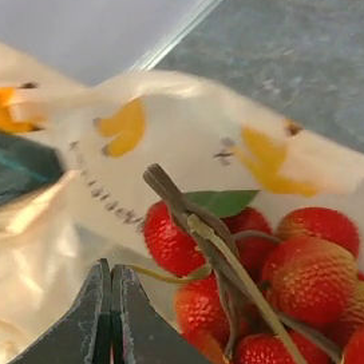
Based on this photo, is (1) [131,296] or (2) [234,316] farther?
(2) [234,316]

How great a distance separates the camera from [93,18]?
0.59m

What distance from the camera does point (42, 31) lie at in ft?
1.86

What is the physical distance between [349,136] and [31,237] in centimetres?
29.6

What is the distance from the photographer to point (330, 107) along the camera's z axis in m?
0.44

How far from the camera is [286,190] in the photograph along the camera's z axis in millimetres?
237

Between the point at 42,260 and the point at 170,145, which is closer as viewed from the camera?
the point at 42,260

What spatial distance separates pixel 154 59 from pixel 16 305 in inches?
17.04

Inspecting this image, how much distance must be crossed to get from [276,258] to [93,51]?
0.47 meters

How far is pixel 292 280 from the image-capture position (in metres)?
0.20

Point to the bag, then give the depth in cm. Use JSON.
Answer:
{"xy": [83, 198], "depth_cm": 20.4}

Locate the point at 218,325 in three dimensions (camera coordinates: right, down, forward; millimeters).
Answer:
(13, 53, 193)

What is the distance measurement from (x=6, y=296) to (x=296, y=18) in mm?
394

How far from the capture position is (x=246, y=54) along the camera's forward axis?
0.51 metres

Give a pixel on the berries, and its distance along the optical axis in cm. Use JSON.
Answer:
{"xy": [284, 285], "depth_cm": 19.7}

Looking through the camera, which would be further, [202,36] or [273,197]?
[202,36]

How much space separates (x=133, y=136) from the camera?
0.747ft

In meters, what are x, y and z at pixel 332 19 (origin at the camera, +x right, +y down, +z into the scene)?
(0.128, -0.140, 0.474)

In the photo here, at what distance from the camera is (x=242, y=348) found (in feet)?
0.62
